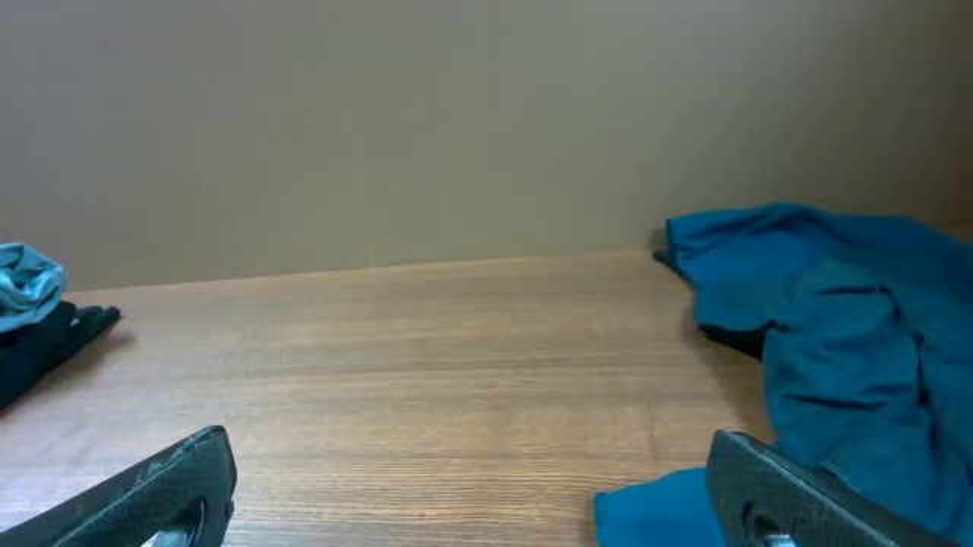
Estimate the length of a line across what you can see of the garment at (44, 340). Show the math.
True span ≈ 4.9 cm
Endpoints: (32, 325), (62, 363)
Span in the image = sqrt((62 - 32)^2 + (363 - 325)^2) = 48 px
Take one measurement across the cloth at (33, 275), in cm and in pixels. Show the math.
True span ≈ 7.7 cm
Endpoints: (33, 249), (33, 322)
Span in the image = 322 - 249 = 73 px
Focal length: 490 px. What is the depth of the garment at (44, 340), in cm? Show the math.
Distance from the camera = focal length * true span / span in the image = 490 * 4.9 / 48 = 50.0 cm
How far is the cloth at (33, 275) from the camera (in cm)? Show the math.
Distance from the camera = focal length * true span / span in the image = 490 * 7.7 / 73 = 51.7 cm
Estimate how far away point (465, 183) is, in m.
0.59
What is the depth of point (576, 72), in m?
0.53
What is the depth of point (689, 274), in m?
0.52
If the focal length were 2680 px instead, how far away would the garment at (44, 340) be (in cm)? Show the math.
Distance from the camera = focal length * true span / span in the image = 2680 * 4.9 / 48 = 273.6 cm
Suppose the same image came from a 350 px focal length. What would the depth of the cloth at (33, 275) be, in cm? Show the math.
Distance from the camera = focal length * true span / span in the image = 350 * 7.7 / 73 = 36.9 cm
